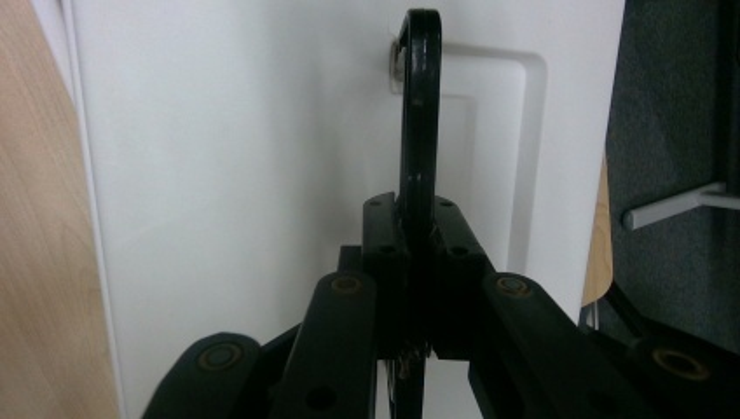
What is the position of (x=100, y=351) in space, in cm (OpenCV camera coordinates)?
(-18.9, 10.1, 26.4)

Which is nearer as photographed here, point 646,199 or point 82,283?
point 82,283

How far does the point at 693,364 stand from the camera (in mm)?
57

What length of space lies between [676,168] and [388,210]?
1.713 m

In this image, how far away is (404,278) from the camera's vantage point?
78 millimetres

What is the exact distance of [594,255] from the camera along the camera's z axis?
1.393 feet

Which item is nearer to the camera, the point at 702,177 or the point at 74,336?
the point at 74,336

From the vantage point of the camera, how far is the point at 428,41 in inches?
3.09

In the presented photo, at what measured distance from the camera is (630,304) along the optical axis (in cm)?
119.9

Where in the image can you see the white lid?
[236,175]

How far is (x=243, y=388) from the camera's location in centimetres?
5.3

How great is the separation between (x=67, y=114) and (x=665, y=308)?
1.958 metres

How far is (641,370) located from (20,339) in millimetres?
334

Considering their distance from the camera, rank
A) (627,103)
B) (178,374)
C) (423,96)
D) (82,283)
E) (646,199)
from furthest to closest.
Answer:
(646,199) → (627,103) → (82,283) → (423,96) → (178,374)

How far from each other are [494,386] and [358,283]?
31 millimetres

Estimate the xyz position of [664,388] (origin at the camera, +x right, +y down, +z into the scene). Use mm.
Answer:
(41, 25, 53)

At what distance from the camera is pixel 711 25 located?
4.271 ft

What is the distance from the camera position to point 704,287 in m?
1.595
